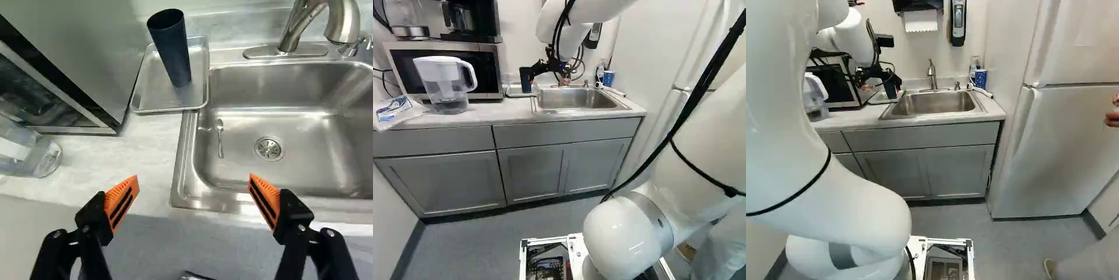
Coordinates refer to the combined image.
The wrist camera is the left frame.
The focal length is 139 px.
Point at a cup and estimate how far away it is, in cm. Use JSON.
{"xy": [170, 52], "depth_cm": 34.4}
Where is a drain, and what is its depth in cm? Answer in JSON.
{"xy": [270, 148], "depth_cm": 55.0}
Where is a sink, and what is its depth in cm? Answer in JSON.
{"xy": [190, 198], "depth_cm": 32.0}
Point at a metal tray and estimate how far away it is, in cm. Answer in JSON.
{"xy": [199, 87], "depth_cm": 42.2}
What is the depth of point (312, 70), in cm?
44.0
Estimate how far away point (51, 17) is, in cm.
20.1
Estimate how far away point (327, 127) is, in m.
0.538
